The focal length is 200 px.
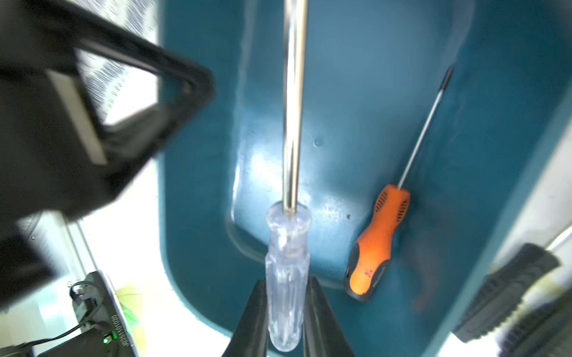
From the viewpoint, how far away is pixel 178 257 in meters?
0.136

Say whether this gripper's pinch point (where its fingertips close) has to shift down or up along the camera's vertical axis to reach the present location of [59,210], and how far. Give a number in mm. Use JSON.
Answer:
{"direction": "up", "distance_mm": 42}

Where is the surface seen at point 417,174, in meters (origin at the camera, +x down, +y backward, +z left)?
(-0.001, -0.131, -0.088)

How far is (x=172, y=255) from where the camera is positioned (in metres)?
0.133

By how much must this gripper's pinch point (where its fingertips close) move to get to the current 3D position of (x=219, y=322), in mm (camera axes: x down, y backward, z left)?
(41, -39, 43)

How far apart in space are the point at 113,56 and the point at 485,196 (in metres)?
0.157

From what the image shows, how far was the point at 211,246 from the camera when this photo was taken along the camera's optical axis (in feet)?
0.522

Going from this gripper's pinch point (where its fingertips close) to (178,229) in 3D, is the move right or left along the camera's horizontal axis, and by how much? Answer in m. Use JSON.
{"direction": "left", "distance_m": 0.071}

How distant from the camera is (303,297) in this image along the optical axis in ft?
0.246

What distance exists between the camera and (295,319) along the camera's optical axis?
7.9 centimetres

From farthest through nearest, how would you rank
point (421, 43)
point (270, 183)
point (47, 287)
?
point (47, 287)
point (270, 183)
point (421, 43)

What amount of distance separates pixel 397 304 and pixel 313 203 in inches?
3.13

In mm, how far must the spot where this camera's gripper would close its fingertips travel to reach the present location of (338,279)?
87

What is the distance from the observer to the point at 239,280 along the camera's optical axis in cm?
15.8

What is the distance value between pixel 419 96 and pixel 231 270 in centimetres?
17.6

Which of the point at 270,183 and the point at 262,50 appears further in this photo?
the point at 270,183

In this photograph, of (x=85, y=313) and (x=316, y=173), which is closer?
(x=316, y=173)

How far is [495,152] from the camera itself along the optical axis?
86mm

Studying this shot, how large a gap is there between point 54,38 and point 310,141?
12.5 centimetres

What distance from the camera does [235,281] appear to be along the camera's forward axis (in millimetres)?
156

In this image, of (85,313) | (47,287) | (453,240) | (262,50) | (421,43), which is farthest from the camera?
(47,287)

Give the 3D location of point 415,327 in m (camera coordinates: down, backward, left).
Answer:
(0.076, -0.107, -0.071)

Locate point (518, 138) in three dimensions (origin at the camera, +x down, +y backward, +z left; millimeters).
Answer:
(-13, -78, -92)

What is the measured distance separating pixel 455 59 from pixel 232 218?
185 millimetres

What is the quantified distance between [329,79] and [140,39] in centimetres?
10.5

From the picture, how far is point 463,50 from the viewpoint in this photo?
112 millimetres
